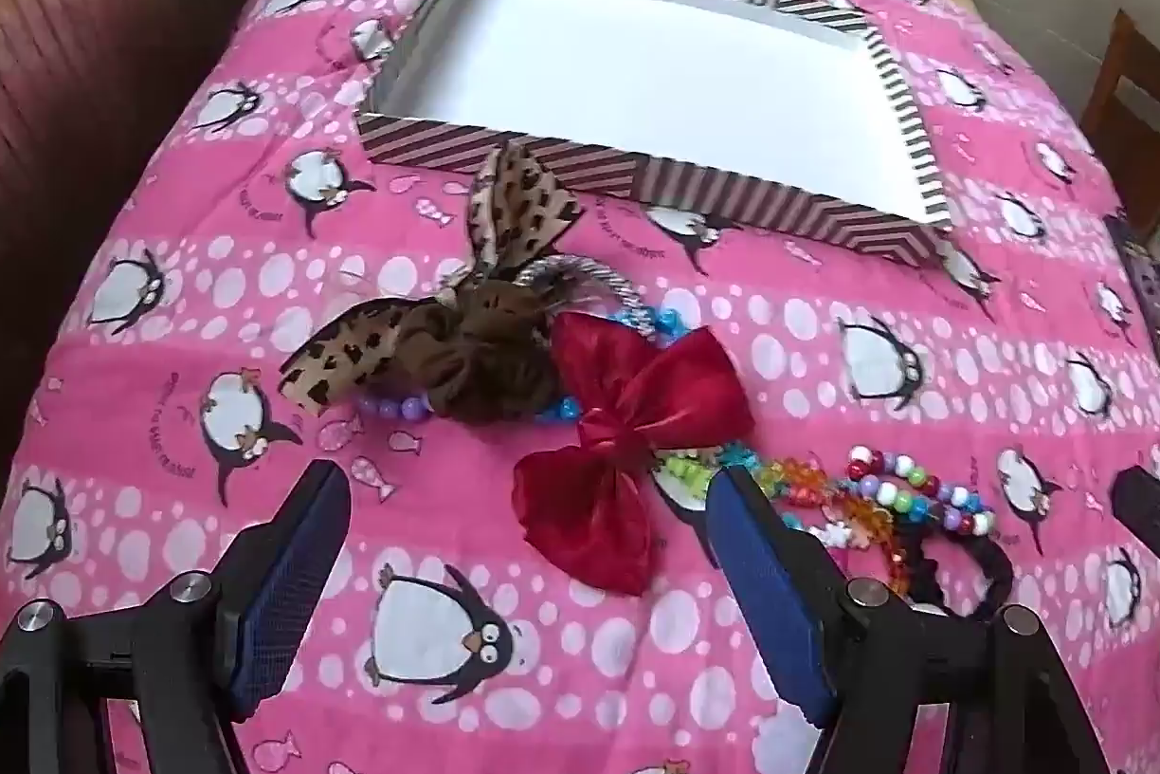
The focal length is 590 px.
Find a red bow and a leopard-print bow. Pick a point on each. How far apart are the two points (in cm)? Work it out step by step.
Red bow: at (646, 397), depth ≈ 21.9 cm
Leopard-print bow: at (457, 341), depth ≈ 20.6 cm
Gap across the image ≈ 7.3 cm
Depth gap = 21.9 − 20.6 = 1.3 cm
Distance = √(gap across the image² + depth gap²) = √(7.3² + 1.3²) = 7.4 cm
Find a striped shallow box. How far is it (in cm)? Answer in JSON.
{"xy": [393, 140], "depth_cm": 29.0}
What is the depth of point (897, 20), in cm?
40.6
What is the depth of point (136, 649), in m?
0.058
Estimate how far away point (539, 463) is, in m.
0.194
